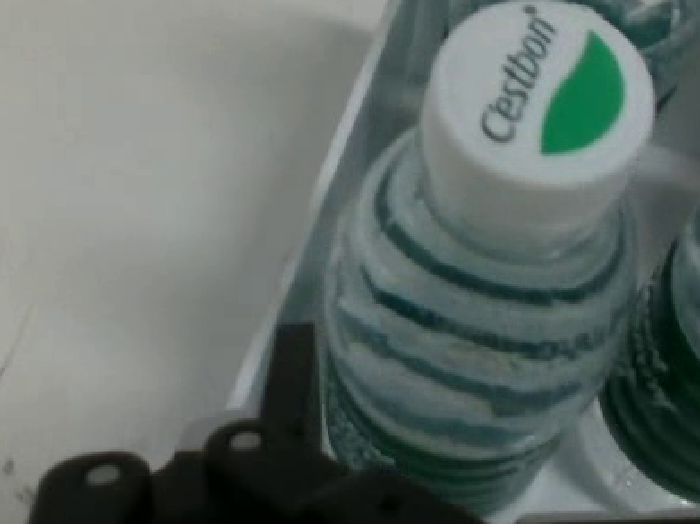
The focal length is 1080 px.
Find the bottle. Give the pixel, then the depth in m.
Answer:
[532,131], 0.144 m

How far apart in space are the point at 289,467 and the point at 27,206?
242 millimetres

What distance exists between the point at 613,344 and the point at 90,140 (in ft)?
0.710

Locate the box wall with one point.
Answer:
(346, 202)

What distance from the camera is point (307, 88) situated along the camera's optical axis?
0.372 metres

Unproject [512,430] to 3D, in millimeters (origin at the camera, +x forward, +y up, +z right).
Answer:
(204, -32, 31)

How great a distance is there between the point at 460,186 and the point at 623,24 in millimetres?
88

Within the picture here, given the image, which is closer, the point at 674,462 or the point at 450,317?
the point at 450,317

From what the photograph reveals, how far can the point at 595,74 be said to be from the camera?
0.147 meters

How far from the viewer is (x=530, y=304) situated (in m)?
0.175

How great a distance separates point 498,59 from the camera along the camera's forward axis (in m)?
0.149

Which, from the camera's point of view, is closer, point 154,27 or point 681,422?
point 681,422

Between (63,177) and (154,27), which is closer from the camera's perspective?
(63,177)

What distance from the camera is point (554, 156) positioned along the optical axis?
142 millimetres

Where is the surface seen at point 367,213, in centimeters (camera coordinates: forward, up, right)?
(18.6, 0.8, 0.3)

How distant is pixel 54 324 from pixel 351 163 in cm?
11.1

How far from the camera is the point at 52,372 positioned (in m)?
0.324

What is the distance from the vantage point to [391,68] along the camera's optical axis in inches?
11.94

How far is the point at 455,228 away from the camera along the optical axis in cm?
16.2
